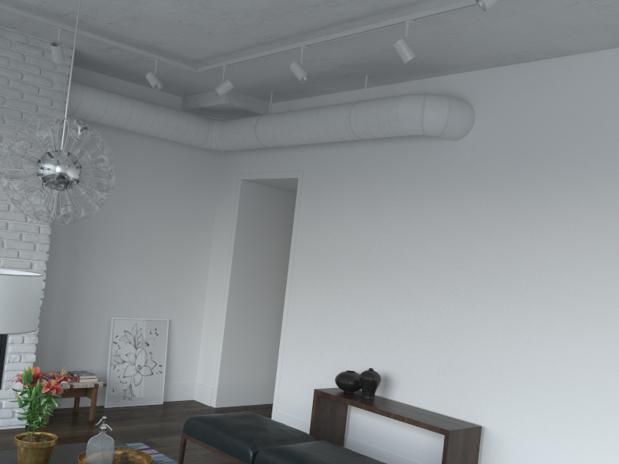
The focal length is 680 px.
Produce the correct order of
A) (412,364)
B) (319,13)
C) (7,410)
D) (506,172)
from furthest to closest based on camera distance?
1. (7,410)
2. (412,364)
3. (506,172)
4. (319,13)

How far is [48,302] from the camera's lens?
21.1ft

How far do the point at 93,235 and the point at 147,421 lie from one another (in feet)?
6.10

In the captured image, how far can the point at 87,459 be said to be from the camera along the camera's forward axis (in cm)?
357

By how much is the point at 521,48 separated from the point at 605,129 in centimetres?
78

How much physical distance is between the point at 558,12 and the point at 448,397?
2757mm

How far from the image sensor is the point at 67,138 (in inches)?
138

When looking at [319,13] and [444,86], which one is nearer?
[319,13]

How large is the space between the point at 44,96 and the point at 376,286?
10.4ft

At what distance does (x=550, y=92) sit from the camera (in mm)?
4673

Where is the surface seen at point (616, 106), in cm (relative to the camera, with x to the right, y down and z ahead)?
(197, -80, 431)

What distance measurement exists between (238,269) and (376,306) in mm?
2167

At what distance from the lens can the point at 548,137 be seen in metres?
4.64

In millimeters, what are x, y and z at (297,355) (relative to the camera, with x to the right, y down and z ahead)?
(-106, 1150, 6309)

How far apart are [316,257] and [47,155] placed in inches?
131

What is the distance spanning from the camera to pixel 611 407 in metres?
4.09

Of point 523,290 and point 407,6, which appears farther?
point 523,290

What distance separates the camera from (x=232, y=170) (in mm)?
7466

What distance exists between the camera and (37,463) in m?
3.45

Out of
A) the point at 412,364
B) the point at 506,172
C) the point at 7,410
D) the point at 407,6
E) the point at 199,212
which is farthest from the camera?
the point at 199,212

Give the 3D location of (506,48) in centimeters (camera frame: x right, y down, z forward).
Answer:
(134, -125, 462)

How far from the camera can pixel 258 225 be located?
7495mm

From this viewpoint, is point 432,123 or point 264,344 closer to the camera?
point 432,123
